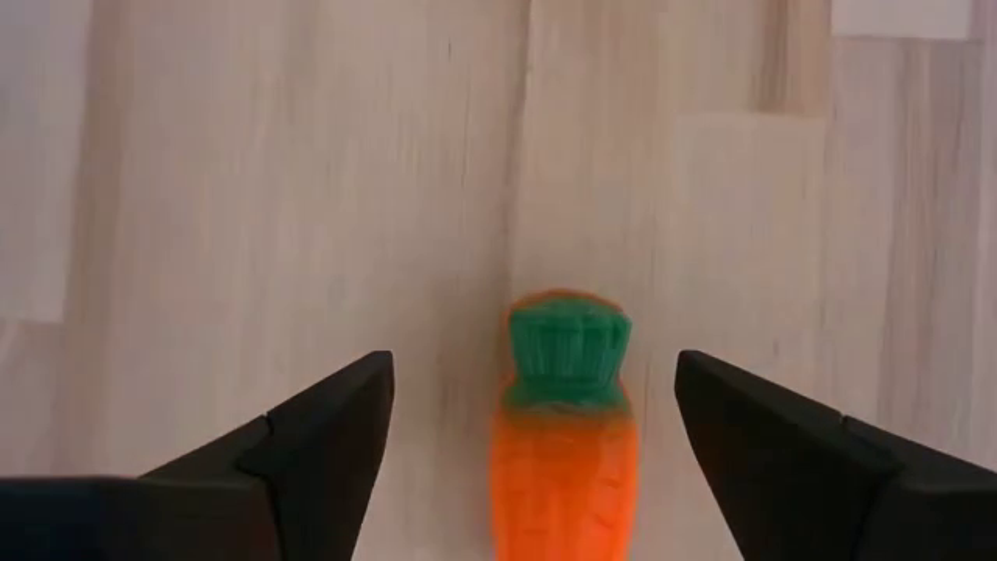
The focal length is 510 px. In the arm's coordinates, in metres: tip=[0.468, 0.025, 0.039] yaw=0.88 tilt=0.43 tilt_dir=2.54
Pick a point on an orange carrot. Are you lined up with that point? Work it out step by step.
Orange carrot: at (564, 452)
Where the gripper would land: (538, 363)
Offset right in the picture ≈ 0.007 m
Offset up in the picture ≈ -0.021 m
Picture right, in the arm's axes = (cos(yaw), sin(yaw)) = (cos(0.88), sin(0.88)) = (0.637, 0.771)
Picture up, in the arm's axes = (-sin(yaw), cos(yaw)) = (-0.771, 0.637)
Move = offset right × picture right + offset up × picture up = 0.007 × (0.637, 0.771) + (-0.021) × (-0.771, 0.637) = (0.021, -0.008) m
New position = tip + move = (0.468, 0.025) + (0.021, -0.008) = (0.489, 0.017) m
Length of the move = √(0.021² + (-0.008)²) = 0.022 m
Lined up (within 0.02 m)? 0.022 ≥ 0.02, so no
